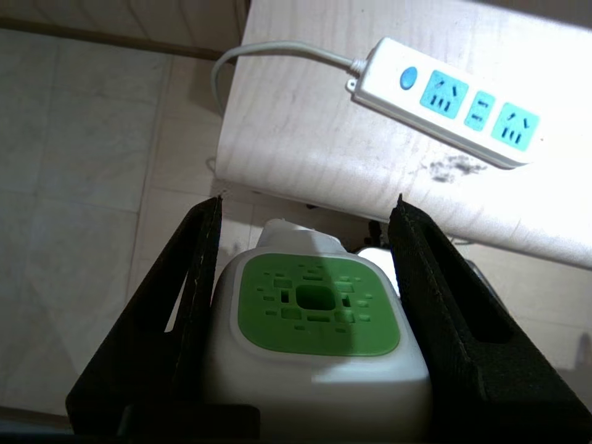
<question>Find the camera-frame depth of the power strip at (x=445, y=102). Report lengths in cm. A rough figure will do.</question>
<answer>35 centimetres.</answer>
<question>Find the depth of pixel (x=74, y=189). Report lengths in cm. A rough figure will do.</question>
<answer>107 centimetres.</answer>
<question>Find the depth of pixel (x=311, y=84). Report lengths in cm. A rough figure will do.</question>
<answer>37 centimetres.</answer>
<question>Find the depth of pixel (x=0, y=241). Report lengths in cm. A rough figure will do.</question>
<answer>108 centimetres.</answer>
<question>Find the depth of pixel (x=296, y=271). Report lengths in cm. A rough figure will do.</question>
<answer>9 centimetres.</answer>
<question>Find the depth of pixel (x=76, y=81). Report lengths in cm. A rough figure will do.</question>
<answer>105 centimetres.</answer>
